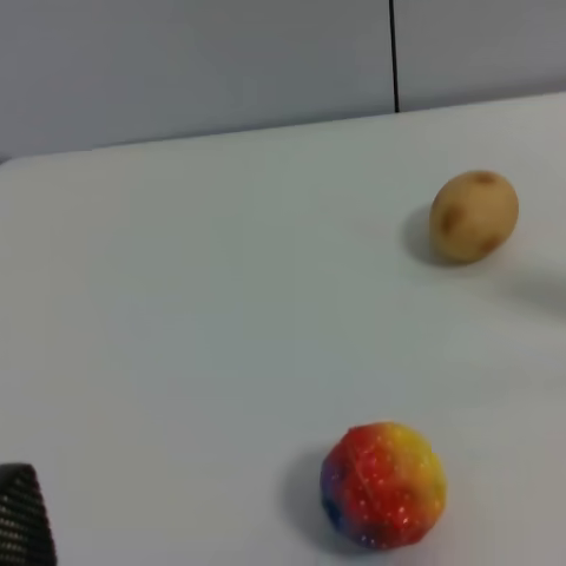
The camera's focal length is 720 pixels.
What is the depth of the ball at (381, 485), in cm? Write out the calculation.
Physical span ≈ 6.8 cm
Edges: (322, 493), (445, 478)
Span in the image = √((445 - 322)² + (493 - 478)²) = 124 px
Distance = focal length · physical span / span in the image = 720 · 6.8 / 124 = 39.5 cm
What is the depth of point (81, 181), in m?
0.697
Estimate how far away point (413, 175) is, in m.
0.642
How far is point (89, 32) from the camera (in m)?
0.646
